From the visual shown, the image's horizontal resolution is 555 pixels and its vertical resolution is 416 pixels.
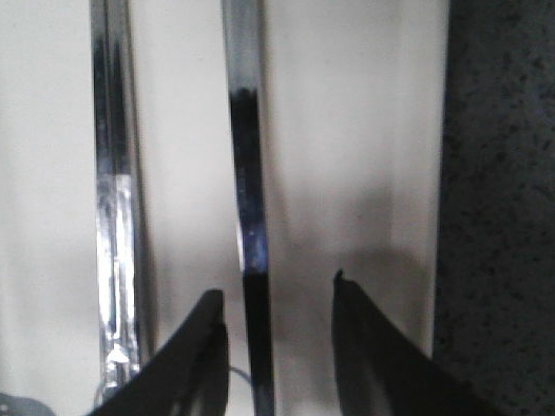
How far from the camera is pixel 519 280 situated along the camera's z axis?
130 millimetres

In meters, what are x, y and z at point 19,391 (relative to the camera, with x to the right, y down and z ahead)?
(-0.072, 0.051, 0.148)

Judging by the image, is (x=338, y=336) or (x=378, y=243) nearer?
(x=338, y=336)

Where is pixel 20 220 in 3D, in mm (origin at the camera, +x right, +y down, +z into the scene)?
(-70, 3, 141)

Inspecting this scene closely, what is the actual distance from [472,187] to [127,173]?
0.285 feet

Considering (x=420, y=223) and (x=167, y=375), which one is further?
(x=420, y=223)

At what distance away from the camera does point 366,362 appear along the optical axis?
0.084 meters

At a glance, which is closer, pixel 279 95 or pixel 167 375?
pixel 167 375

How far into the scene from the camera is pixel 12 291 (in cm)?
14.4

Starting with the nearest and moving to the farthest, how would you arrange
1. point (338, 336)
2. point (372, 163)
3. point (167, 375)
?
point (167, 375) < point (338, 336) < point (372, 163)

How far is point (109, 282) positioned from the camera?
14.0 cm

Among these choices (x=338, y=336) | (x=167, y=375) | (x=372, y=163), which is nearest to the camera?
(x=167, y=375)

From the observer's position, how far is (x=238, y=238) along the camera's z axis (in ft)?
0.441

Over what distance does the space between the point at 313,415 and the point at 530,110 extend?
3.67 inches

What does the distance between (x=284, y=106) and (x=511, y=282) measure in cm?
7.1

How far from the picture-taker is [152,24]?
0.426 ft

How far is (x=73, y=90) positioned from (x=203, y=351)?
83 mm

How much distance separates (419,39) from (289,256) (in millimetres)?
61

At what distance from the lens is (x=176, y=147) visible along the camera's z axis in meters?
0.134

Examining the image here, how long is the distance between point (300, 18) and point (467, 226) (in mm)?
66

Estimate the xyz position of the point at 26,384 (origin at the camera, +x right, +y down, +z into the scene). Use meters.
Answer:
(-0.070, 0.049, 0.147)

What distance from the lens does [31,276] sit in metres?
0.143

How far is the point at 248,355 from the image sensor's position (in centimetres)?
13.9
